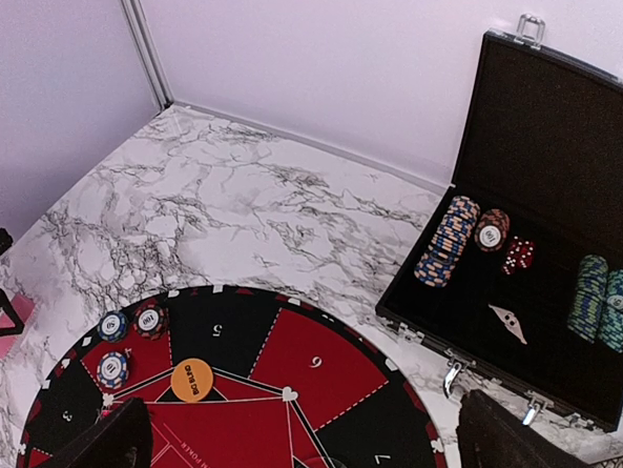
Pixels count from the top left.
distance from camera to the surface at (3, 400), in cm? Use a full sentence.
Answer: In this image, the depth of the surface at (3, 400) is roughly 33.0 cm.
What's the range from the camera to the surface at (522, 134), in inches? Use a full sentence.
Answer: The surface at (522, 134) has a depth from the camera of 13.5 in.
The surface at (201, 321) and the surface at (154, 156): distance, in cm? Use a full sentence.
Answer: Measured in 3D, the distance from the surface at (201, 321) to the surface at (154, 156) is 35.9 cm.
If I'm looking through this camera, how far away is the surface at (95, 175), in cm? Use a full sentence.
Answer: Measured from the camera, the surface at (95, 175) is 59.9 cm away.
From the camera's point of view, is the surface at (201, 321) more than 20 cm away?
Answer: yep
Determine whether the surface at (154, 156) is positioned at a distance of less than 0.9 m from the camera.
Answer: yep
